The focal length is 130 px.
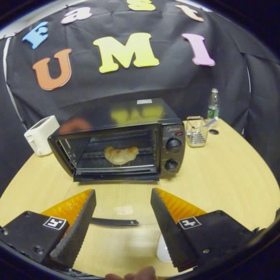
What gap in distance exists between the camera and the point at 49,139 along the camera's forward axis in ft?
0.779

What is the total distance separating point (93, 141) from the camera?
1.531 feet

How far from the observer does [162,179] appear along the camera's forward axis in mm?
335

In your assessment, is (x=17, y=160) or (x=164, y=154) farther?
(x=17, y=160)

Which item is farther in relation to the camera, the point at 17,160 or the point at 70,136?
the point at 17,160

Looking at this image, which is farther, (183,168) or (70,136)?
(183,168)

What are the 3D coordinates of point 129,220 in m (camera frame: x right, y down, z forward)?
(-0.016, 0.201, 0.223)

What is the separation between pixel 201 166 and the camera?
35.7cm

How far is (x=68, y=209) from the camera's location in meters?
0.082

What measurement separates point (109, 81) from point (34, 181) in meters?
0.703

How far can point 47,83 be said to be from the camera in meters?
0.554

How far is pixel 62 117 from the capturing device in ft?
2.299

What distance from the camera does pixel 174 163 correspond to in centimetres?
30.3

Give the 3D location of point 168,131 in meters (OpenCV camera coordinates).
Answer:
(0.061, -0.021, 0.256)

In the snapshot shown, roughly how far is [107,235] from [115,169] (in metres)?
0.206

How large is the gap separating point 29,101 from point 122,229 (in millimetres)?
957

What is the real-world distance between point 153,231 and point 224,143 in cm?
45.0
